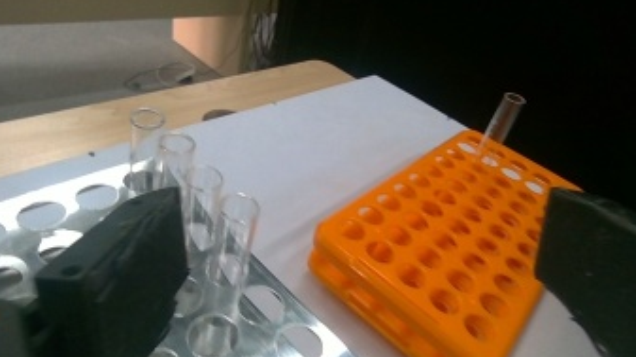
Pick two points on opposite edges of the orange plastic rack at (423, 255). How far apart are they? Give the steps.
Physical size: about 12.5 cm
Opposite edges: (357, 199), (536, 300)
Apparent size = sqrt((536 - 357)^2 + (300 - 199)^2) = 206 px
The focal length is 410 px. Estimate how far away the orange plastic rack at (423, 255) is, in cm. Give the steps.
Distance = focal length * physical size / apparent size = 410 * 12.5 / 206 = 24.9 cm
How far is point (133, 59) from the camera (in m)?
1.90
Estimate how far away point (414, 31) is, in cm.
119.7
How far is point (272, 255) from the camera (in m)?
0.29
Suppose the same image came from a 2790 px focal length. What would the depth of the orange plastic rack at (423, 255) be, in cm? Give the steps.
Distance = focal length * physical size / apparent size = 2790 * 12.5 / 206 = 169.3 cm
